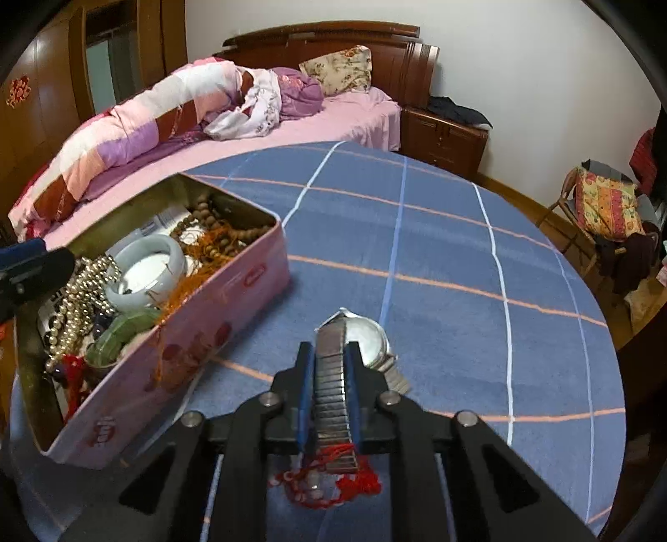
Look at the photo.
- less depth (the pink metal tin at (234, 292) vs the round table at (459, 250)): the pink metal tin
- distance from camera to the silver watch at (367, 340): 132 millimeters
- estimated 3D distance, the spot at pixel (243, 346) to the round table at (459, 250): 174 millimeters
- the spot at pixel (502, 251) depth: 186 millimeters
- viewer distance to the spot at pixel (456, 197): 235 millimeters
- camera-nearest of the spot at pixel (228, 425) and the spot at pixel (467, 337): the spot at pixel (228, 425)
